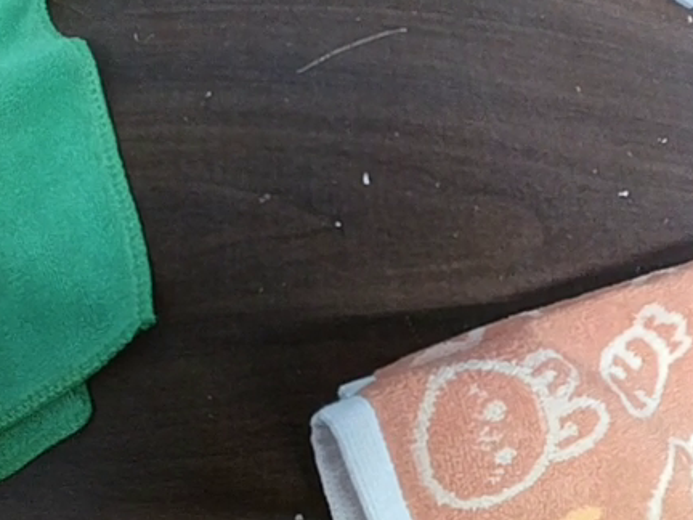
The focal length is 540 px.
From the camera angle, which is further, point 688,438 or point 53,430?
point 688,438

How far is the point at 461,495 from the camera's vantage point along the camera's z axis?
0.494 ft

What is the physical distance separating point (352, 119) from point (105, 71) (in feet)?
0.344

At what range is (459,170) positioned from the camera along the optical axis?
213 mm

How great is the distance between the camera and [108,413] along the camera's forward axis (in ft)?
0.556

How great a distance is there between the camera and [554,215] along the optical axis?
0.216 meters

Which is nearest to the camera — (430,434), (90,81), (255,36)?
(430,434)

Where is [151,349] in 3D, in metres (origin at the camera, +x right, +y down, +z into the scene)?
(-0.068, 0.030, 0.178)

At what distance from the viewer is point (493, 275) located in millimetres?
204

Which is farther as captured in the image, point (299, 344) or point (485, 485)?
point (299, 344)

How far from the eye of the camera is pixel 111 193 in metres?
0.184

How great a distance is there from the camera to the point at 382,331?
192mm

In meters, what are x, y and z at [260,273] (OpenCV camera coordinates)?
(-0.030, 0.005, 0.190)

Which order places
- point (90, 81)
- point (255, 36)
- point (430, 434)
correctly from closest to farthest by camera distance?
point (430, 434)
point (90, 81)
point (255, 36)

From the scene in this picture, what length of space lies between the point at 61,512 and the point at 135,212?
0.110m

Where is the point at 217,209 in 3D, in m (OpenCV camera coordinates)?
(-0.047, -0.018, 0.193)

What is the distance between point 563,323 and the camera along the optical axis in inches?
7.32

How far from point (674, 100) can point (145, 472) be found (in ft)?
1.004

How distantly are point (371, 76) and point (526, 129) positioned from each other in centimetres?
7.2

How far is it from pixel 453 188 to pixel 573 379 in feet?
0.290

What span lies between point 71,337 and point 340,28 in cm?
16.5

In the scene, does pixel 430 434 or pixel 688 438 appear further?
pixel 688 438

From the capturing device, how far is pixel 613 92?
9.45 inches
